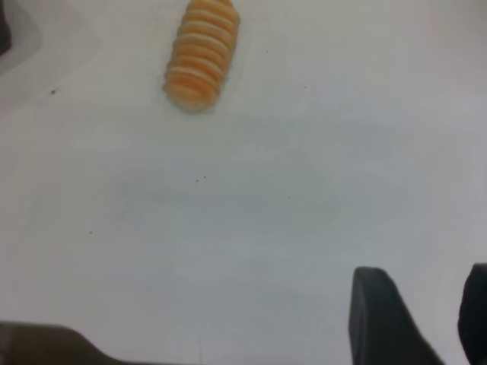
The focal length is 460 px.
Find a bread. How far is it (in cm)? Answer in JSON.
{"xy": [201, 54], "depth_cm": 48.3}
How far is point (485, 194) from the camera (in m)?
0.465
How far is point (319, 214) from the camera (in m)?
0.454
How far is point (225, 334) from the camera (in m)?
0.405
